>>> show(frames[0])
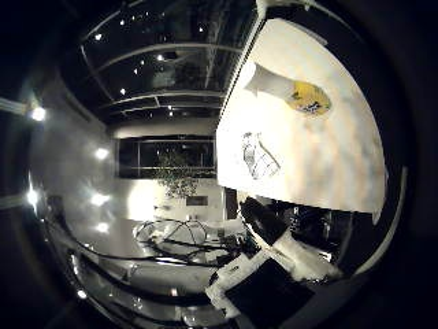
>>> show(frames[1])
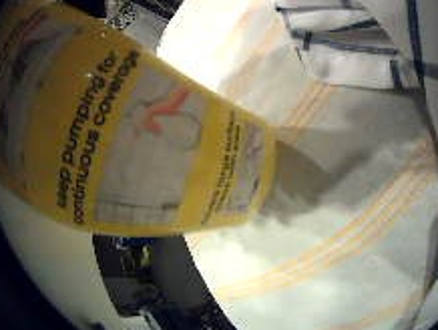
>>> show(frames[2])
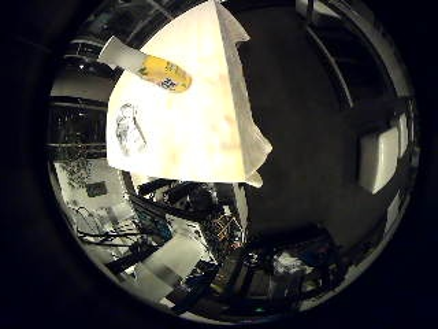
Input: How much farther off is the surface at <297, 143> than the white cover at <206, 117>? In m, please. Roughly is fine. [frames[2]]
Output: 0.5 m
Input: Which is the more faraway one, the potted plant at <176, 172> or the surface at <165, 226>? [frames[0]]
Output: the potted plant at <176, 172>
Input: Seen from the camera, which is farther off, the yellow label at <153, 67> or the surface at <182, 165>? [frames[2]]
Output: the surface at <182, 165>
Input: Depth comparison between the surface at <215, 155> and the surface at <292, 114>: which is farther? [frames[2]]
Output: the surface at <292, 114>
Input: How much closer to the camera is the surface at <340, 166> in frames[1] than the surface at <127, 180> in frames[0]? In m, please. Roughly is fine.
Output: 2.8 m
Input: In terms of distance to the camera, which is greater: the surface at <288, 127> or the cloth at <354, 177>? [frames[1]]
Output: the surface at <288, 127>
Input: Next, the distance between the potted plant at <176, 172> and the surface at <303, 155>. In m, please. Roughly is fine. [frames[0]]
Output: 2.7 m
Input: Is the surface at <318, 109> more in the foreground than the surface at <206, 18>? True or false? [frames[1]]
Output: true
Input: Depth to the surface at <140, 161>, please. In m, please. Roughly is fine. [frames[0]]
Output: 3.2 m
